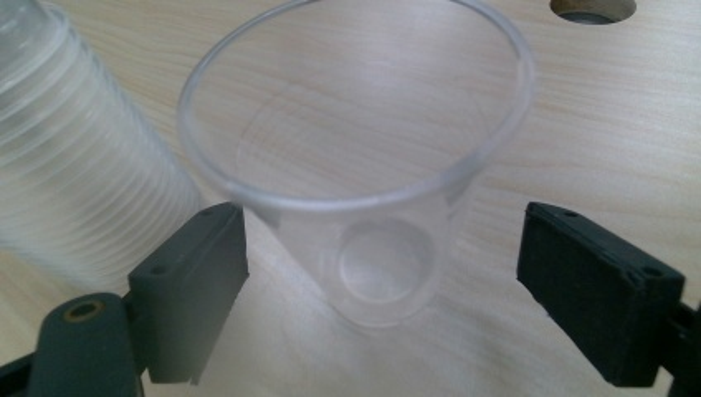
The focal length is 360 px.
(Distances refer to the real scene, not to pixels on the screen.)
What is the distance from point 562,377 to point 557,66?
0.169 metres

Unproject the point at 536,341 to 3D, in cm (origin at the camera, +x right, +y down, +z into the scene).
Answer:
(6.4, 4.9, 12.2)

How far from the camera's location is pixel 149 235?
0.482 ft

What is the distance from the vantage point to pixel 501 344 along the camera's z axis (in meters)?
0.123

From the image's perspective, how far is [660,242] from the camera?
0.136m

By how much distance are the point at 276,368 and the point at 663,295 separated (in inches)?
4.47

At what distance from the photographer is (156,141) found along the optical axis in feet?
0.484

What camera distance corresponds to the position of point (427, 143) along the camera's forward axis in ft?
0.603

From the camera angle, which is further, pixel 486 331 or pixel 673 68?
pixel 673 68

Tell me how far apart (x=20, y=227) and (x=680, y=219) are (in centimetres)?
23.8

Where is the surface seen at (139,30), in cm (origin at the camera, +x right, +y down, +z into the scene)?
(-18.2, -14.5, 30.9)

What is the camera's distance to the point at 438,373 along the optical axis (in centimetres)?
12.0

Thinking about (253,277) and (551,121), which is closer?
(253,277)

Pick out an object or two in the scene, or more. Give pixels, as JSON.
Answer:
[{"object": "single cup", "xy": [356, 189]}]

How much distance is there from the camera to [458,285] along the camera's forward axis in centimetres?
13.7

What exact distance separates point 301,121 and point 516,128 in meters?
0.115

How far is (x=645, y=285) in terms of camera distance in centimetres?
6.2

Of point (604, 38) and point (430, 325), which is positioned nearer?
point (430, 325)
